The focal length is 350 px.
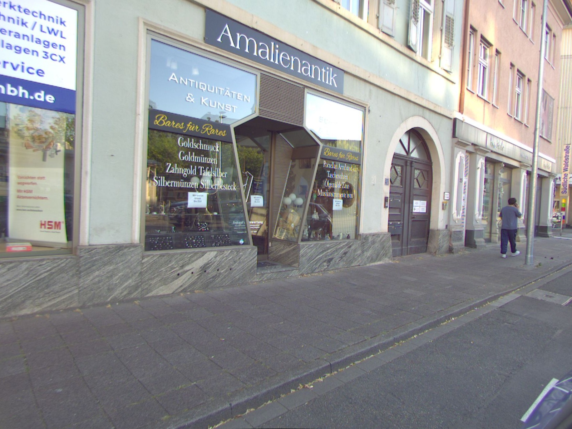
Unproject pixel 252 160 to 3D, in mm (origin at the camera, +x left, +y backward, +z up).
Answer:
(1096, -11785, 1724)

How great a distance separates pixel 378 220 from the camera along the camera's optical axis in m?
8.06

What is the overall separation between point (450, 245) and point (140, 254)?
29.2ft

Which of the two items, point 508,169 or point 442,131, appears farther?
point 508,169

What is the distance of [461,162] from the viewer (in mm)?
10441

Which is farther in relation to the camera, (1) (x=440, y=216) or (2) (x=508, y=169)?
(2) (x=508, y=169)

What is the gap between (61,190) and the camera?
172 inches

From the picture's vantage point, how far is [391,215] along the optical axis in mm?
8865

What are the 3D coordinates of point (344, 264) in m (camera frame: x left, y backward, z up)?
(-1.18, -7.17, -0.95)

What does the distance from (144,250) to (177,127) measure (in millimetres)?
1621

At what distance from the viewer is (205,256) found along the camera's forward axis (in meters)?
5.04

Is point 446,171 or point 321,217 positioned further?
point 446,171

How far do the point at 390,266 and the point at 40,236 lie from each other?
622cm

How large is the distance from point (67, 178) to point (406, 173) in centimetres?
774

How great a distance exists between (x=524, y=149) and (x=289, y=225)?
42.3ft

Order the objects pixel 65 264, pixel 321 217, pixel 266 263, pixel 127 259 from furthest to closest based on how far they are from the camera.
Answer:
1. pixel 321 217
2. pixel 266 263
3. pixel 127 259
4. pixel 65 264

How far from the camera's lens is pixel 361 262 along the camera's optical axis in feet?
24.7

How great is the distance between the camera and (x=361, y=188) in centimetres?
756

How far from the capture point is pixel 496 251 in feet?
34.6

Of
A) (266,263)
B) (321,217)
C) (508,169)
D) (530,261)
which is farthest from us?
(508,169)

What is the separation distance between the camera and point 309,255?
6467 millimetres

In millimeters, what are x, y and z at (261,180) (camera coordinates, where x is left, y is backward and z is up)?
(461, -6862, 636)

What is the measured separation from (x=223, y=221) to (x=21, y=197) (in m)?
2.87
